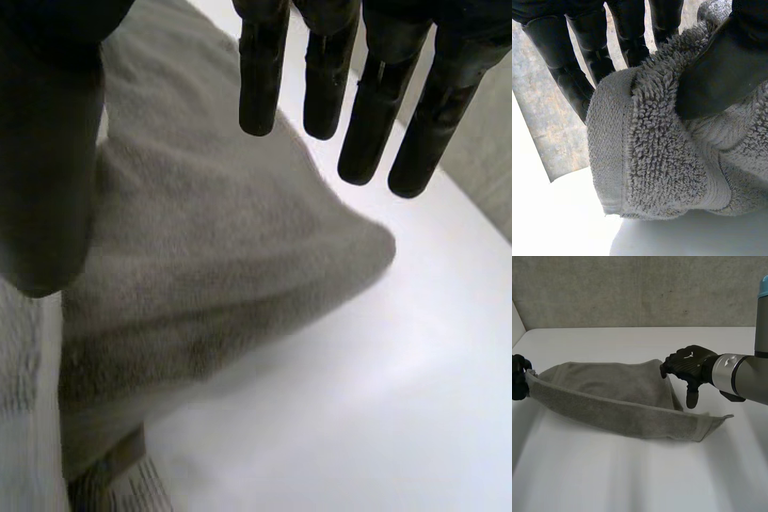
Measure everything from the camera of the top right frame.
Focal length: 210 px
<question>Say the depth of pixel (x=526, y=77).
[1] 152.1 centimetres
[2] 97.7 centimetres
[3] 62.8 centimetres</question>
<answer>3</answer>
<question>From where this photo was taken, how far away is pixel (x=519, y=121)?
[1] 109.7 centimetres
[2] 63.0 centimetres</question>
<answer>2</answer>
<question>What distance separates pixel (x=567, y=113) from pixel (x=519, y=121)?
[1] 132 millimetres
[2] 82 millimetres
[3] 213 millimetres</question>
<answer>1</answer>
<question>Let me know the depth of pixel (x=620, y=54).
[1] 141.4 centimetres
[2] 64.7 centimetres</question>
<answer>2</answer>
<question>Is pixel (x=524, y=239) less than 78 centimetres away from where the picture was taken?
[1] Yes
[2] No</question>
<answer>1</answer>
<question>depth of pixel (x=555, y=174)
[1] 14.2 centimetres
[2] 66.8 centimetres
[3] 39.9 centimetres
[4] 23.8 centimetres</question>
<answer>2</answer>
